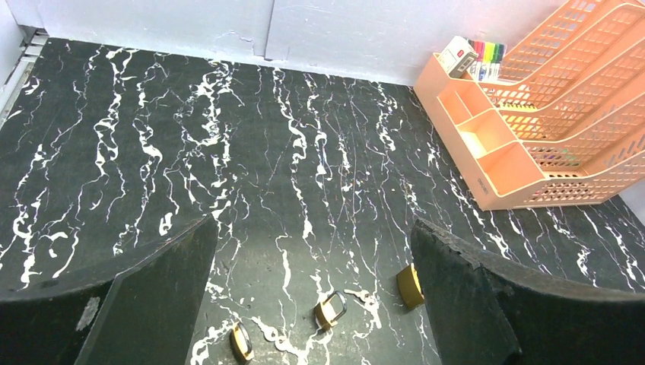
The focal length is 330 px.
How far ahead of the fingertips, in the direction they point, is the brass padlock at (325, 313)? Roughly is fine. roughly 41 mm
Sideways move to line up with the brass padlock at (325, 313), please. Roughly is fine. 13 mm to the right
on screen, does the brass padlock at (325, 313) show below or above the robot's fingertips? below
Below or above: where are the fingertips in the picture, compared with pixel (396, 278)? above
